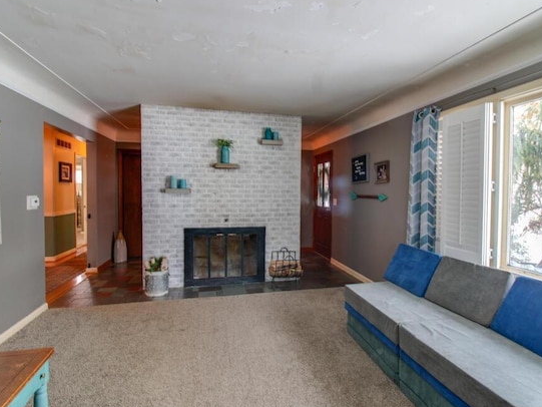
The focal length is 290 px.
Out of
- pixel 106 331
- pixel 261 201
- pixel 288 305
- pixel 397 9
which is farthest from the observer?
pixel 261 201

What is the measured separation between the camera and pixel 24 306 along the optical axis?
2994mm

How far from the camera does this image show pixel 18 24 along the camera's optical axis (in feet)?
6.74

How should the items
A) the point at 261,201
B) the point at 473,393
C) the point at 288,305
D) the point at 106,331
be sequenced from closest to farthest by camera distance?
the point at 473,393 < the point at 106,331 < the point at 288,305 < the point at 261,201

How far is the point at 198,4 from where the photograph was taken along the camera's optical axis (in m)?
1.78

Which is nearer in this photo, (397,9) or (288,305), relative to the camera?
(397,9)

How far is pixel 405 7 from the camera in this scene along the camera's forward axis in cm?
175

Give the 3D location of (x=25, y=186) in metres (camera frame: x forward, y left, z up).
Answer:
(3.02, 2.45, 0.16)

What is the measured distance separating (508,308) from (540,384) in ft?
1.87

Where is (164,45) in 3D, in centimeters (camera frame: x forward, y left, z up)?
(232, 82, 123)

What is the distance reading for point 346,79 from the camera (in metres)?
2.95

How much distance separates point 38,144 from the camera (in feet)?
10.7

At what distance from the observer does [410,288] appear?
247 centimetres

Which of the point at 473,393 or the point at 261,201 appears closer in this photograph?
the point at 473,393

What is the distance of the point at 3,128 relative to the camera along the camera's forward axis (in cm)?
269

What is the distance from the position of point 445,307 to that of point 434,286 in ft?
0.64

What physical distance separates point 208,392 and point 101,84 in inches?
124

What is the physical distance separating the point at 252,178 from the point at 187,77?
172cm

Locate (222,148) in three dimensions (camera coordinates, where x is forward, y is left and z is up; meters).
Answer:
(4.10, 0.66, 0.76)

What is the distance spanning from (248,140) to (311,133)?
6.08ft

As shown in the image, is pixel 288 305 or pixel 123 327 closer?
pixel 123 327

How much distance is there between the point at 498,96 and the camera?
2316 mm

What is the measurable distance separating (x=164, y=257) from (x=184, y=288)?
514 millimetres
